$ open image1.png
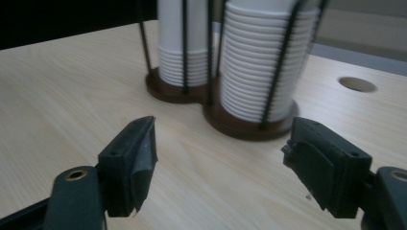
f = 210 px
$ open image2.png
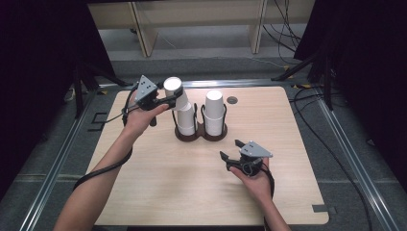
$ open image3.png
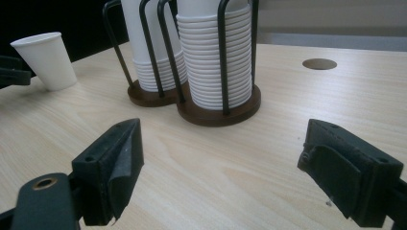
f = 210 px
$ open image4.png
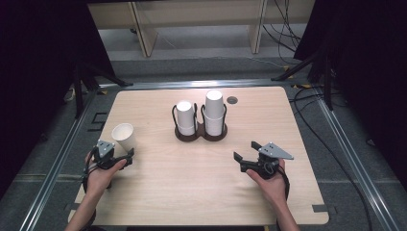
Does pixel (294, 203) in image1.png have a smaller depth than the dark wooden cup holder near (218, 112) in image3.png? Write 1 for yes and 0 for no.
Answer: 1
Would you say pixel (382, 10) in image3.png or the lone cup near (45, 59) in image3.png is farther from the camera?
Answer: Pixel (382, 10) in image3.png
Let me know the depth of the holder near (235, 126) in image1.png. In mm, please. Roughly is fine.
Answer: Approx. 203 millimeters
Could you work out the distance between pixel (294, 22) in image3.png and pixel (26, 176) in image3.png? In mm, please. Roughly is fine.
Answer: Approx. 1691 millimeters
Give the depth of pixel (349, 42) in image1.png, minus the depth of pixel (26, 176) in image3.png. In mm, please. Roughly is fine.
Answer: 1132 millimeters
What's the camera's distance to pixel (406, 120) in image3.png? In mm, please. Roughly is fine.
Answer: Approx. 204 millimeters
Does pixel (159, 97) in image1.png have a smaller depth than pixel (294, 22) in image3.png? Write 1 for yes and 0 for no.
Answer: 1
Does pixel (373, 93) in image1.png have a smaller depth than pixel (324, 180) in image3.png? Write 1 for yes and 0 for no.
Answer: 0
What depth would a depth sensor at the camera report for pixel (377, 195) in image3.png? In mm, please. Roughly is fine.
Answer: Approx. 63 millimeters
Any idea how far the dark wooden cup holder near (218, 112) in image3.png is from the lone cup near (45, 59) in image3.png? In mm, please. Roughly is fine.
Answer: Approx. 320 millimeters
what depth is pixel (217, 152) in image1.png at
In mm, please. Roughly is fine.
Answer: Approx. 189 millimeters
